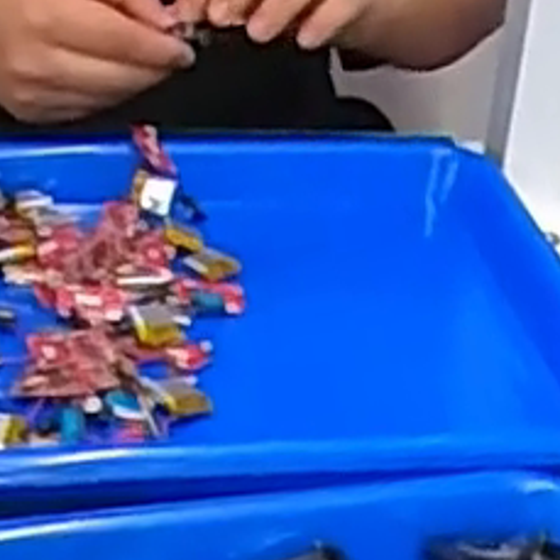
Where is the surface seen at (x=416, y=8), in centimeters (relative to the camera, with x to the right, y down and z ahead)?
(7.5, -15.0, 80.4)

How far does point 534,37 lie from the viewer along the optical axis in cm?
66.5

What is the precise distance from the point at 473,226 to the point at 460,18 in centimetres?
19.9

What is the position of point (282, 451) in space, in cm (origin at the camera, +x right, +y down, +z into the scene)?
(0.1, 5.9, 49.4)

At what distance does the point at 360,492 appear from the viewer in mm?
484

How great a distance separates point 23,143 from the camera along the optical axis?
68.8cm

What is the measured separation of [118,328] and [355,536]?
0.15 m

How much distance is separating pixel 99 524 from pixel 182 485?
3.6 centimetres

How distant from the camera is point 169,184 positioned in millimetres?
679

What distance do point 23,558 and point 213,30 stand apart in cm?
36.0

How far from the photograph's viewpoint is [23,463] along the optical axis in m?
0.48

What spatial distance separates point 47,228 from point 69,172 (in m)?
0.06

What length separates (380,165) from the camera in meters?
0.70

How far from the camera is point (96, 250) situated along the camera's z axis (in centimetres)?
61.7

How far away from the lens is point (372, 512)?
482 mm

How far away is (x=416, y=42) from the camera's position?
862mm

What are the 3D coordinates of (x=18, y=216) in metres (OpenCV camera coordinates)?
(-0.116, -0.028, 0.633)
